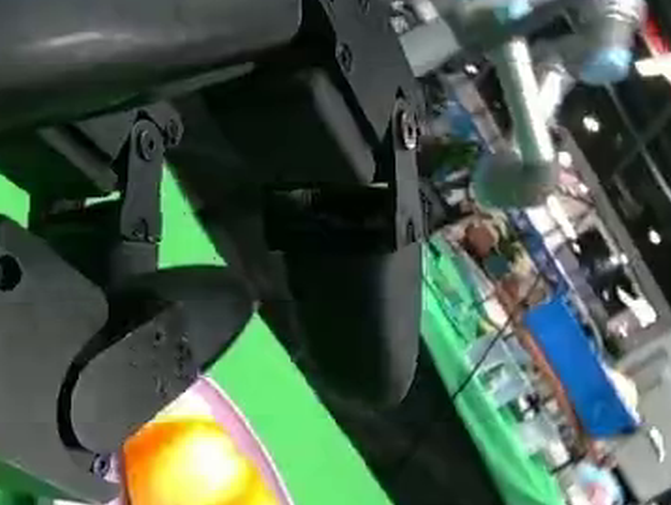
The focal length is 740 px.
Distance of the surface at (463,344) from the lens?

Approximately 113.6 centimetres

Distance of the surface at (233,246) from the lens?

Approximately 112.4 centimetres

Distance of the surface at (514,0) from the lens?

Approximately 168.2 centimetres

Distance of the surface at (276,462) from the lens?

Approximately 50.9 centimetres

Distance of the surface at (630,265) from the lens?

Approximately 573.3 centimetres

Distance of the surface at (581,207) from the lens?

Approximately 575.6 centimetres

